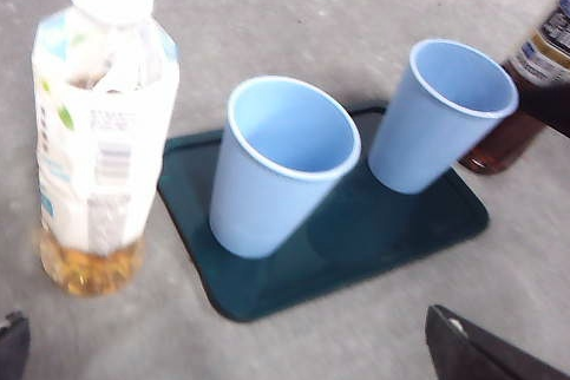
Operator: If this photo were mirrored left-to-right, would the dark bottle @ <559, 53> then appear to the right of the cup @ <289, 142>?
Robot: No.
Operator: Sweeping sideways from the photo's centre, which direction gets you to the edge without ever passing the dark bottle @ <559, 53>, right or left?
Robot: Left.
